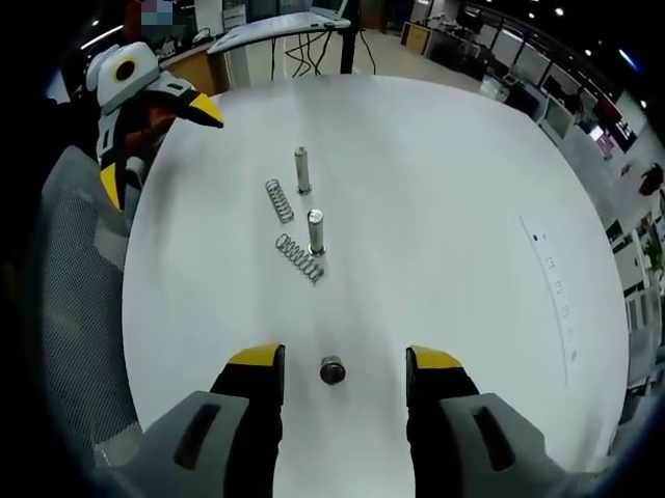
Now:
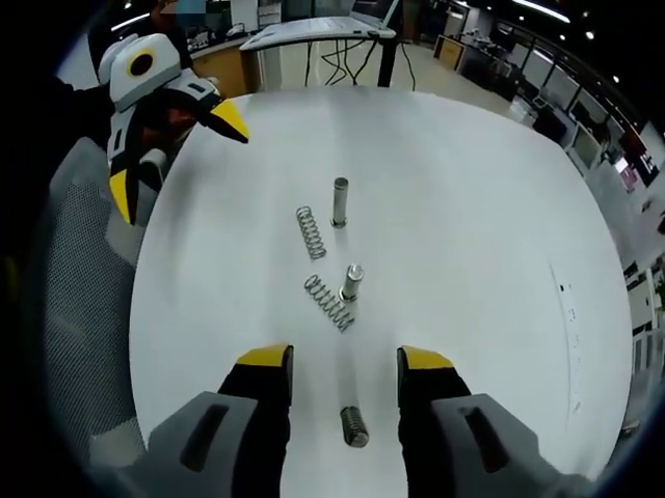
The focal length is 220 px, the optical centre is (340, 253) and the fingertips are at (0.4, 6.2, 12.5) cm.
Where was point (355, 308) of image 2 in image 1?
[325, 262]
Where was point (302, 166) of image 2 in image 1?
[271, 149]
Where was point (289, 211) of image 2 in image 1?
[260, 187]
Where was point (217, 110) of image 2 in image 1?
[195, 102]
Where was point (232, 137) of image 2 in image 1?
[209, 124]
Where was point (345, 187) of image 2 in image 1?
[304, 153]
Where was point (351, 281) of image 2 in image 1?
[313, 226]
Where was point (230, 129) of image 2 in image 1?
[207, 117]
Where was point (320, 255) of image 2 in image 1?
[289, 219]
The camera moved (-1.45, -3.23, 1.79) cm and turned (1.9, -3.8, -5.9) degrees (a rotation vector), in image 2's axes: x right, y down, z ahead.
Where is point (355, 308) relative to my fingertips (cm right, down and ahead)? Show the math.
Same point in image 1: (325, 262)
Lens distortion: small
Corrected for the turn = (325, 262) rotated by (-1.9, 3.8, 5.9) degrees = (338, 268)
Parallax in y = 268 − 308 = -40 px
Pixels from centre = 268 − 253 = 15 px
Depth = (focal length × move down − pixels from centre × move ahead) ÷ parallax = (220 × (-3.23) − 15 × 1.79) ÷ (-40) = (-710.6 − 26.85) ÷ (-40) = -737.45 ÷ (-40) = 18.4 cm
Right of the camera = (x − centre x) × depth ÷ focal length = (355 − 340) × 18.4 ÷ 220 = 1.3 cm
Down from the camera = (y − centre y) × depth ÷ focal length = (308 − 253) × 18.4 ÷ 220 = 4.6 cm
From the fingertips = (right, down, depth) − fingertips = (1.3, 4.6, 18.4) − (0.4, 6.2, 12.5) = (0.9, -1.6, 5.9) cm
Would closing now pinch that exact spot? no
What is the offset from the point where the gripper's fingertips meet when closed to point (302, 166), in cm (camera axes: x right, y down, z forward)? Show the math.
Same point in image 1: (271, 149)
Lens distortion: too large to triangulate
Estimated depth ≈ 25.7 cm
Right of the camera ≈ -4.7 cm
Down from the camera ≈ -10.9 cm
From the fingertips = (right, down, depth) − fingertips = (-4.7, -10.9, 25.7) − (0.4, 6.2, 12.5) = (-5.1, -17.1, 13.2) cm
Would closing now pinch that exact spot? no
